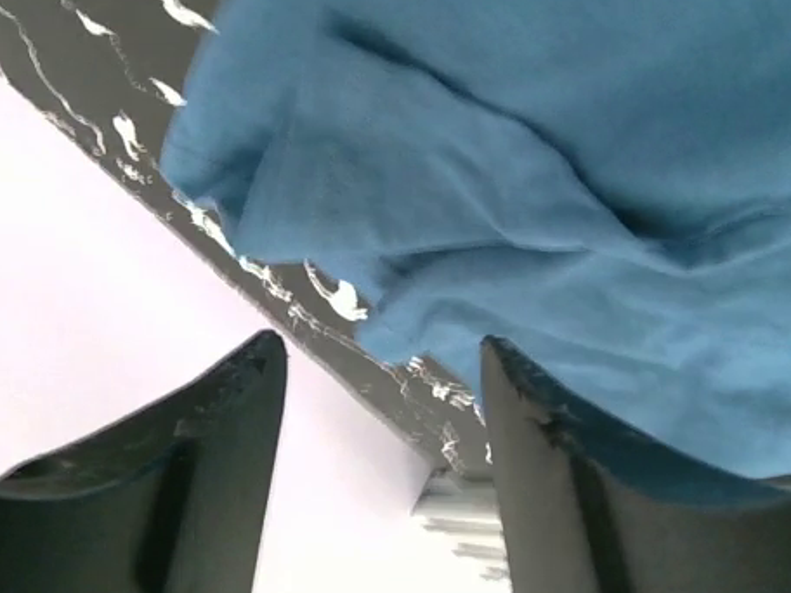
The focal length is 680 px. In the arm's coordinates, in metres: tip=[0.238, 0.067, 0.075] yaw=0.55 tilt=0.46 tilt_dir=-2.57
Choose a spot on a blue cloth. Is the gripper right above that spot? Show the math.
Blue cloth: at (594, 99)
Spot straight below the gripper: (492, 165)
Error right in the picture ≈ 0.022 m
Error up in the picture ≈ 0.030 m
Picture right, in the arm's axes = (cos(yaw), sin(yaw)) = (cos(0.55), sin(0.55)) = (0.853, 0.523)
Picture up, in the arm's axes = (-sin(yaw), cos(yaw)) = (-0.523, 0.853)
Move = error right × picture right + error up × picture up = 0.022 × (0.853, 0.523) + 0.030 × (-0.523, 0.853) = (0.003, 0.037) m
Goal = tip + move = (0.238, 0.067) + (0.003, 0.037) = (0.241, 0.104) m
Distance to move = √(0.003² + 0.037²) = 0.037 m
Lined up (within 0.02 m)? 0.037 ≥ 0.02, so no
